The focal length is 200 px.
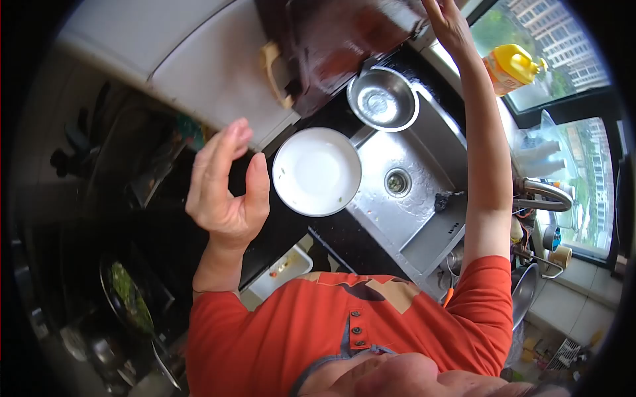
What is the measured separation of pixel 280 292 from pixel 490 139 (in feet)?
1.30

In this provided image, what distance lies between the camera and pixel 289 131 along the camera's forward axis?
43.8cm

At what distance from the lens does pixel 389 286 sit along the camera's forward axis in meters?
0.31

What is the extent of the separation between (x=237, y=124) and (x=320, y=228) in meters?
0.39

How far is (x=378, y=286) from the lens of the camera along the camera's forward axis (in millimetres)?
315

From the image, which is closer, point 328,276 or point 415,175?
point 328,276

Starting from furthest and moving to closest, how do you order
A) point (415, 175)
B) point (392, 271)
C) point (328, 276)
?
1. point (415, 175)
2. point (392, 271)
3. point (328, 276)

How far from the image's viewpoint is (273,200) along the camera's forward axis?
49.4 centimetres

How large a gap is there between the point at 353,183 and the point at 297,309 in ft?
0.98

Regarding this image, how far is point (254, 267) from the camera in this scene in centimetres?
52.5

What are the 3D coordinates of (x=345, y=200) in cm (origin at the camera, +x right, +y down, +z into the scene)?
(5.7, -1.4, 46.8)

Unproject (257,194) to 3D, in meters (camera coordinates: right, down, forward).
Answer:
(-0.053, -0.010, 0.166)

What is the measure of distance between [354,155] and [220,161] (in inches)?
14.14

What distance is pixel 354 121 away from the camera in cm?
49.9

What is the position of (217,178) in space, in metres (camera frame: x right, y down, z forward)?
(-0.076, -0.021, 0.136)

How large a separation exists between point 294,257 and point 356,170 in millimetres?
384

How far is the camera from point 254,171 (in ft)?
0.51

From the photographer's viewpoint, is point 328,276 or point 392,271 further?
point 392,271

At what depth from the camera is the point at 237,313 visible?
0.26 m

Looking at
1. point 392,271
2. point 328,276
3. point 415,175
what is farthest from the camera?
point 415,175

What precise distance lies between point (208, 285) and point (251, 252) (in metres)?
0.23

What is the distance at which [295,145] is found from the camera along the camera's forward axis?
0.45 meters
